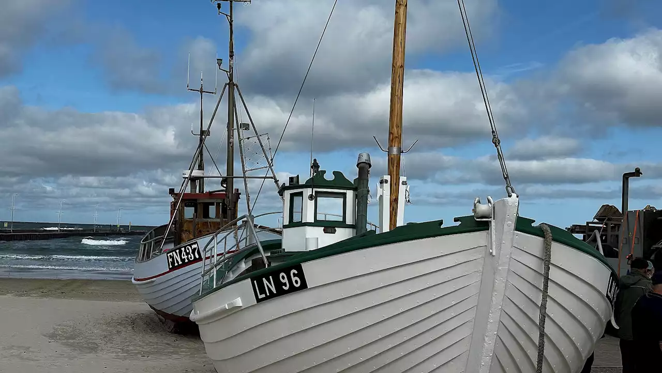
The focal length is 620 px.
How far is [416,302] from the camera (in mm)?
5922

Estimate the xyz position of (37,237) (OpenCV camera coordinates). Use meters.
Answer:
(-37.99, 6.53, 79.62)

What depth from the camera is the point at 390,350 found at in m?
6.07

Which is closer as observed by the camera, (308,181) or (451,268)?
(451,268)

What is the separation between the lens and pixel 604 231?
57.5ft

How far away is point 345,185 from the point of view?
8.96m

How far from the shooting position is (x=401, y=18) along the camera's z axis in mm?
9367

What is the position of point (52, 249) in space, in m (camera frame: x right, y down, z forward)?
(-27.60, 6.23, 60.97)

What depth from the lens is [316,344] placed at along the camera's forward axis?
6234 mm

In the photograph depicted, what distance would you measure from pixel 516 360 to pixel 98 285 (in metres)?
25.4

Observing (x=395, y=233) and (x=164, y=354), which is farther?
(x=164, y=354)

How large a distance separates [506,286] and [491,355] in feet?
2.35

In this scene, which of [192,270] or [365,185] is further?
[192,270]

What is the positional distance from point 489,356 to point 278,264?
90.6 inches

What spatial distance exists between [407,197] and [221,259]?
278cm

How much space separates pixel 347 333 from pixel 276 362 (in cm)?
98

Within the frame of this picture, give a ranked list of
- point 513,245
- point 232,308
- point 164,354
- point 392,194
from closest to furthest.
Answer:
point 513,245
point 232,308
point 392,194
point 164,354

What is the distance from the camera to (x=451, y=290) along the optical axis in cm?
590

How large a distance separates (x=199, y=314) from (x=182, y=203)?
10632mm

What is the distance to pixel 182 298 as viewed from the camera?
13.4m

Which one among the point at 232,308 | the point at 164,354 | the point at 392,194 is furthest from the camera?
the point at 164,354

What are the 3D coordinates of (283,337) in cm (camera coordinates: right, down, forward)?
(-49, 157, 641)

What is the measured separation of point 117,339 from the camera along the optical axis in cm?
1334
